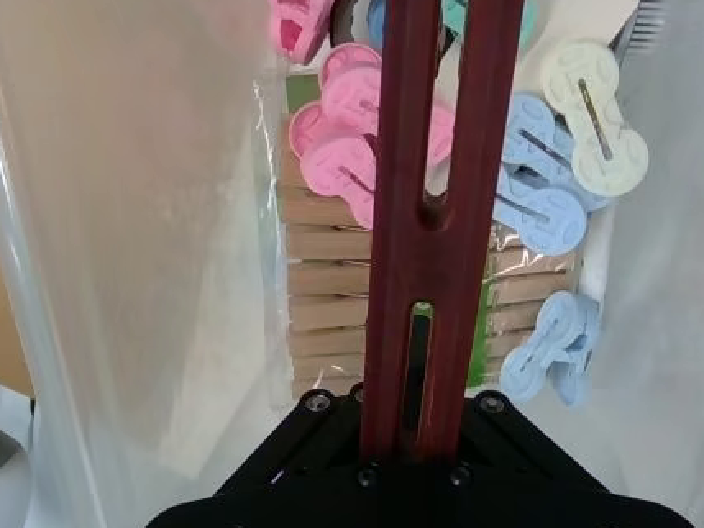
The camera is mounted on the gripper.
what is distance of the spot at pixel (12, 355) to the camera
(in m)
0.453

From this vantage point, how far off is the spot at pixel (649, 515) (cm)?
11.4

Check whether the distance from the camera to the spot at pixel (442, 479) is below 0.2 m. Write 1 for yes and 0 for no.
1

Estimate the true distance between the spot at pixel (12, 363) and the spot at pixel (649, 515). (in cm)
45.1

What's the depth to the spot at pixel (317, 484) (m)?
0.122

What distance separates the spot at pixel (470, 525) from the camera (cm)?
11.3

